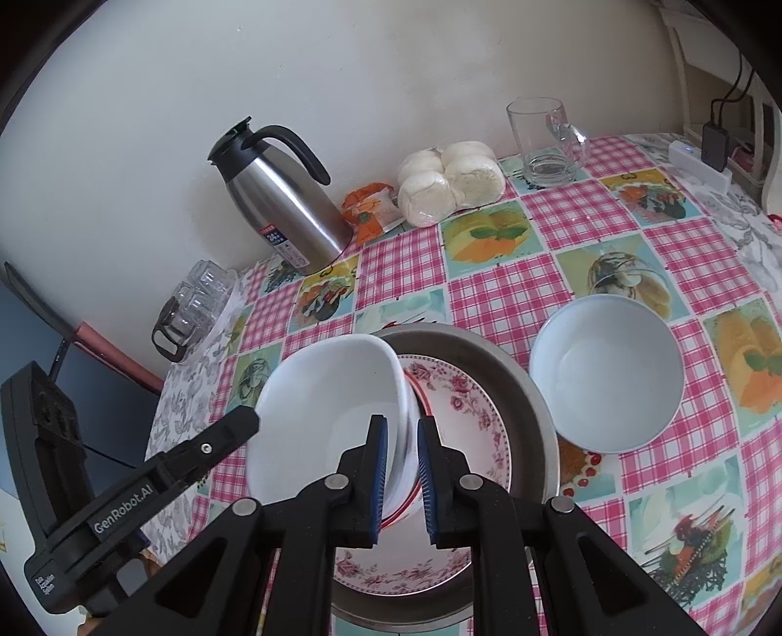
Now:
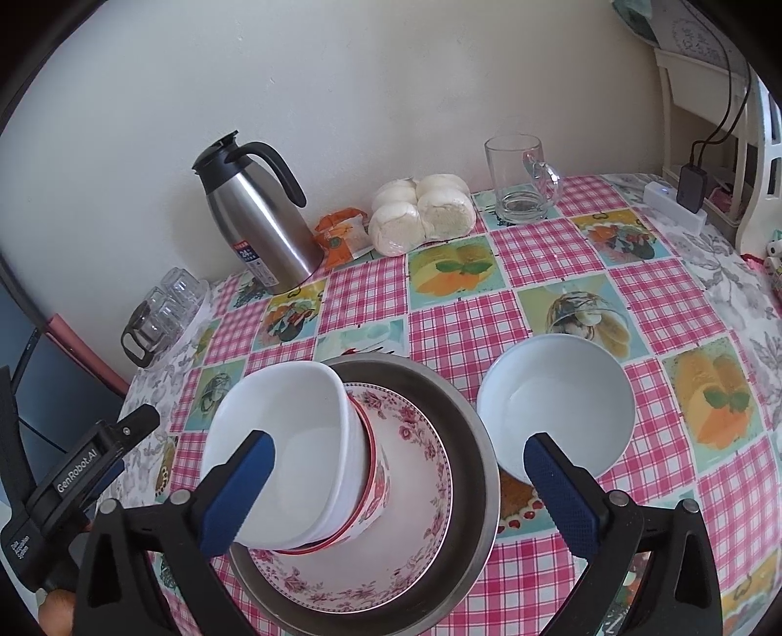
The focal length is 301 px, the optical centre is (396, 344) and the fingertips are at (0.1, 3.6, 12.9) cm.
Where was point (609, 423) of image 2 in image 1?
[657, 386]
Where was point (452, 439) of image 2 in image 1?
[506, 406]
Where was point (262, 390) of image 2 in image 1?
[309, 368]
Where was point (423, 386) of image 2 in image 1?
[473, 354]
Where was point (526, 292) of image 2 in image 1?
[564, 254]
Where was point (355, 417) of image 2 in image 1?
[409, 388]
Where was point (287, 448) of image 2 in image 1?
[337, 427]
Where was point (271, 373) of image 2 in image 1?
[317, 350]
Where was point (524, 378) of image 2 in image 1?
[573, 341]
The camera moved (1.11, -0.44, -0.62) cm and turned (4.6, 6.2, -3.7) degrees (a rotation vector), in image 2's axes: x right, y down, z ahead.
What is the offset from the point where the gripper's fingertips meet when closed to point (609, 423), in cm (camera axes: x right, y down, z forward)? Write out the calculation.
In image 1: (657, 386)
Lens distortion: too large to triangulate
Depth by eye ≈ 16.7 cm
Right of the camera ≈ 14.9 cm
Down from the camera ≈ 5.6 cm
Offset = (right, down, depth) - fingertips = (14.9, 5.6, 16.7) - (0.1, 3.6, 12.9) = (14.8, 2.0, 3.8) cm
Between the fingers? no
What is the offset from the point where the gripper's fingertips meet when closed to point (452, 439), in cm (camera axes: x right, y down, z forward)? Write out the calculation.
In image 1: (506, 406)
Lens distortion: too large to triangulate
Depth by eye ≈ 18.4 cm
Right of the camera ≈ 3.6 cm
Down from the camera ≈ 6.1 cm
Offset = (right, down, depth) - fingertips = (3.6, 6.1, 18.4) - (0.1, 3.6, 12.9) = (3.5, 2.5, 5.5) cm
Between the fingers? no
